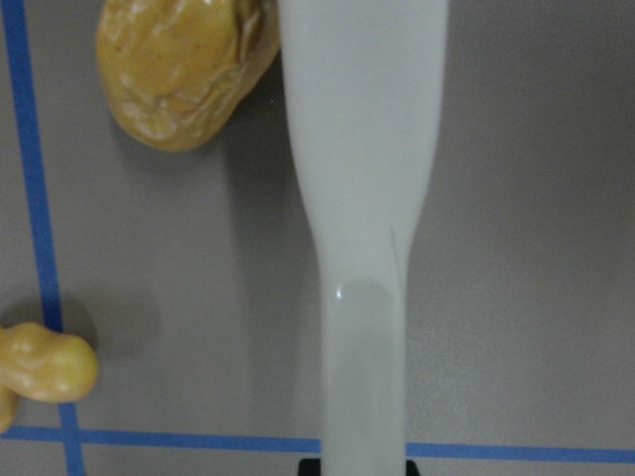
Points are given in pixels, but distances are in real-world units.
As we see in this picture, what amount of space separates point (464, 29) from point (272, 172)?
4.14 inches

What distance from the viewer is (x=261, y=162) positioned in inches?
8.50

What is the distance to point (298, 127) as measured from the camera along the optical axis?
107mm

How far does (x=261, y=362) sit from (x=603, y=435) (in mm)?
204

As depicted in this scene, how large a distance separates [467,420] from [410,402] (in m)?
0.036

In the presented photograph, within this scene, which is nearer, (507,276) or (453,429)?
(507,276)

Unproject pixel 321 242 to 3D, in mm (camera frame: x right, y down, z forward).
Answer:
(1, 1, 110)

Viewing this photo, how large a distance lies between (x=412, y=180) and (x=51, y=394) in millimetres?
214

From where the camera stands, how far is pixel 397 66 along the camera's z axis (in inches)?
4.08

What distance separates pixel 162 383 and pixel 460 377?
16.6cm

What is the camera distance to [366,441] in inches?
4.43

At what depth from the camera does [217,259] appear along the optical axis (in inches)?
9.14

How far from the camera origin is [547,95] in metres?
0.206

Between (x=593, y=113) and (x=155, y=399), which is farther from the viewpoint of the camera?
(x=155, y=399)

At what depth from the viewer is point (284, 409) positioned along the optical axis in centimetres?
26.2

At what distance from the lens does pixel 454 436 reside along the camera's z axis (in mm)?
267

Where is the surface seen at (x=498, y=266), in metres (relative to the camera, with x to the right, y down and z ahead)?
(0.091, 0.015, 0.233)

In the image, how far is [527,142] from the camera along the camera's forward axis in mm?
213

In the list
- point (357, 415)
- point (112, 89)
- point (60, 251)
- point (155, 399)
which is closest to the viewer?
point (357, 415)

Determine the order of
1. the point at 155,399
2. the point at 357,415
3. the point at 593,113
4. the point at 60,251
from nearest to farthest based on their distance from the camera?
the point at 357,415, the point at 593,113, the point at 60,251, the point at 155,399

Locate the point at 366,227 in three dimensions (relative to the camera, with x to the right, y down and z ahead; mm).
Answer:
(11, -2, 106)

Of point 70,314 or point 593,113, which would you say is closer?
point 593,113

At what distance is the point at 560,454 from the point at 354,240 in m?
0.249
